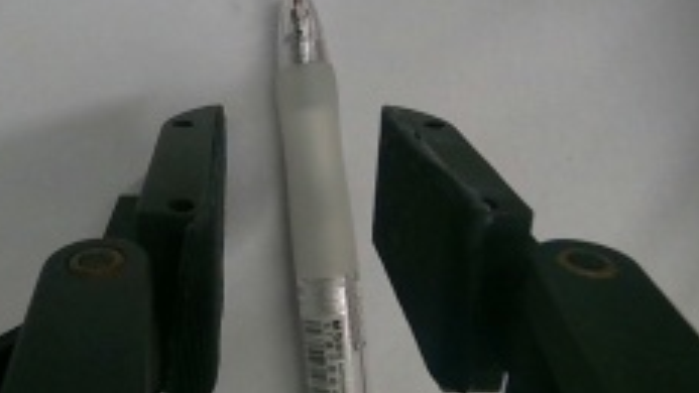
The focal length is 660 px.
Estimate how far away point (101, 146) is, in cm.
11.0
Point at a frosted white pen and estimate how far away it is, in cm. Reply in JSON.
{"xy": [322, 234], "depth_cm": 12.2}
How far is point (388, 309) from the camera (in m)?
0.139
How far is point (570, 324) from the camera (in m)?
0.062
